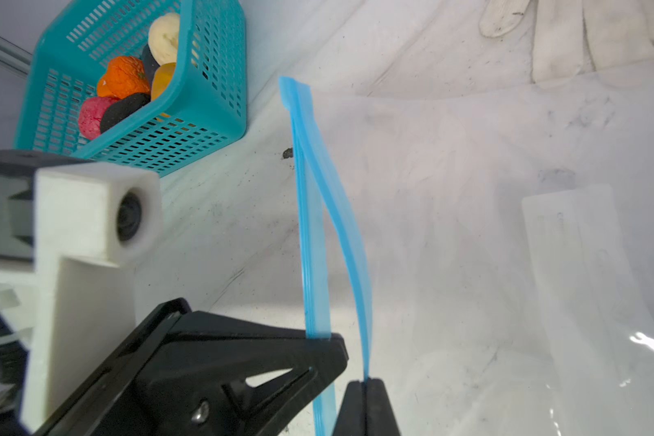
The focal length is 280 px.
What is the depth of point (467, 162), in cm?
22.5
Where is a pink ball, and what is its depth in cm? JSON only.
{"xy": [94, 106], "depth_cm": 39.3}
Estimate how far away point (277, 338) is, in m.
0.129
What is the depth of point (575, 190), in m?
0.191
